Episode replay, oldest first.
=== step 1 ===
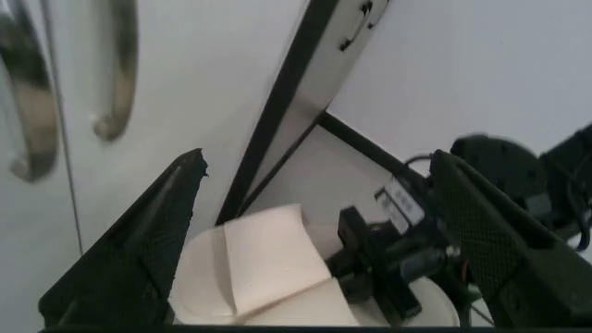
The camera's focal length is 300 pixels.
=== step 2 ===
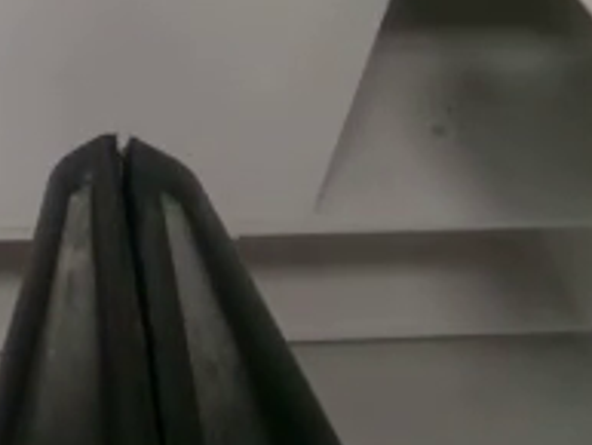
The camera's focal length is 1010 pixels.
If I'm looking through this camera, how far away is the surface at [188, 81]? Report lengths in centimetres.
39.9 centimeters
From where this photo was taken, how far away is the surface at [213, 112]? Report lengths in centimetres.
41.7 centimeters
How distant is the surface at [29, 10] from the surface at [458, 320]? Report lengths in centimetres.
33.8 centimeters
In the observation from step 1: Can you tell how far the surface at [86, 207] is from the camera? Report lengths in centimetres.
25.3 centimeters
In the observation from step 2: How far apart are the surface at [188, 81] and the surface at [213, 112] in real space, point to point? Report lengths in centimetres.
2.2 centimeters
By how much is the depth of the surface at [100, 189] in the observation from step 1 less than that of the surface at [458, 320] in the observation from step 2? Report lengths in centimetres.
34.6 centimeters
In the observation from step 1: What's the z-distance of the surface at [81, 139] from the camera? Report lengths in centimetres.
21.7 centimeters
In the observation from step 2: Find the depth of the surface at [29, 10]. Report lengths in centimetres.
34.9 centimeters
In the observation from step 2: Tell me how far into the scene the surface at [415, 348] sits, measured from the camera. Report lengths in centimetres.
59.5 centimeters
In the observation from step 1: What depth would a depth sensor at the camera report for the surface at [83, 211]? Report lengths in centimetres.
25.3 centimeters
